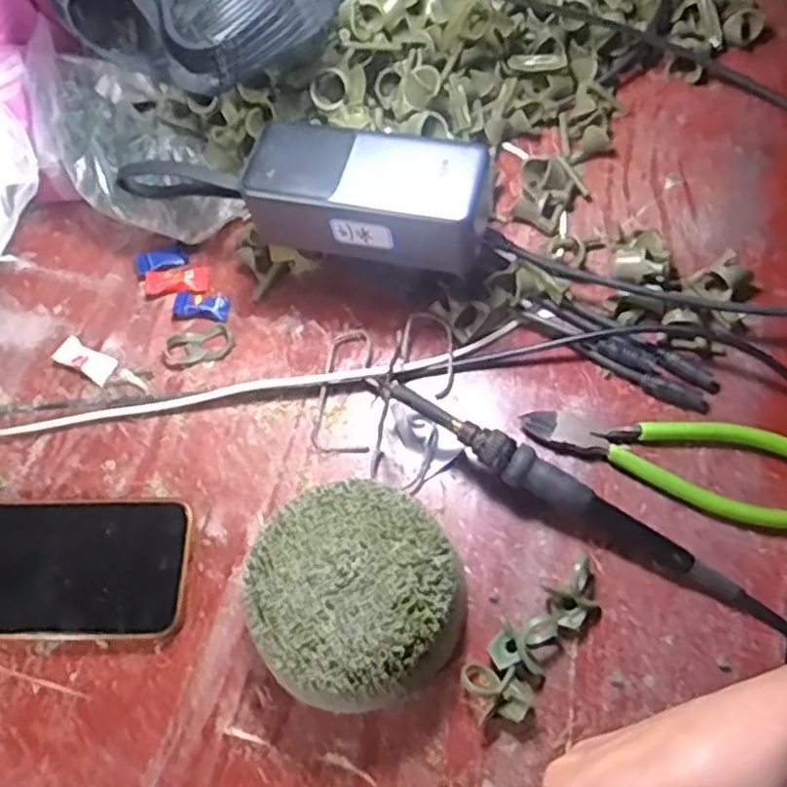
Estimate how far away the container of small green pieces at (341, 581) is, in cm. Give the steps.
Edge pixels: (354, 480), (354, 713)
Real size ~ 11.6 cm
Size in pixels = 713 - 480 = 233 px
Focal length ~ 740 px
Depth = focal length * real size / size in pixels = 740 * 11.6 / 233 = 36.8 cm
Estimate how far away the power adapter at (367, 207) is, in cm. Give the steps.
Edge pixels: (241, 178), (489, 215)
Real size ~ 14.0 cm
Size in pixels = sqrt((489 - 241)**2 + (215 - 178)**2) = 251 px
Depth = focal length * real size / size in pixels = 740 * 14.0 / 251 = 41.3 cm
